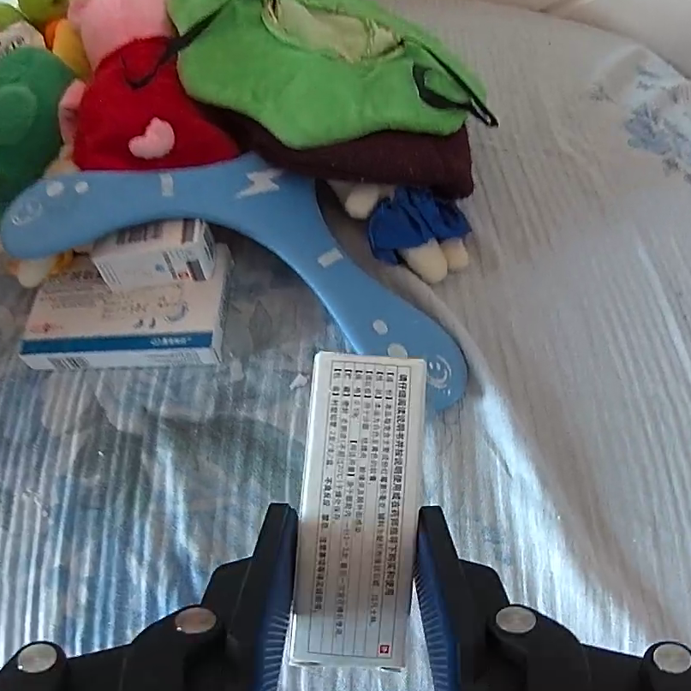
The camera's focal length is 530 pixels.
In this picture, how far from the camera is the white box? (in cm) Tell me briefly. I'd say 11.1cm.
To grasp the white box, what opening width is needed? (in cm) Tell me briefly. About 2.6cm.
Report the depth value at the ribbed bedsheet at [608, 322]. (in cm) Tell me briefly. The depth is 29.3cm.
